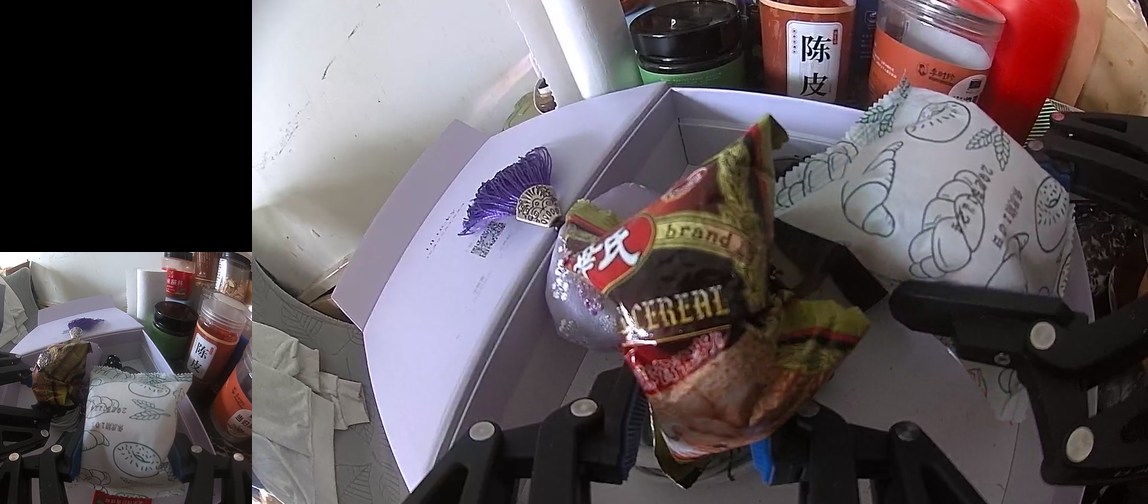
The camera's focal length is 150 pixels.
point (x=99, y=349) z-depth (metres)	0.191
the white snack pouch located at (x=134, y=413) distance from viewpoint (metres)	0.086
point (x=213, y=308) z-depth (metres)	0.140
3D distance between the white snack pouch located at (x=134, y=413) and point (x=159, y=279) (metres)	0.227
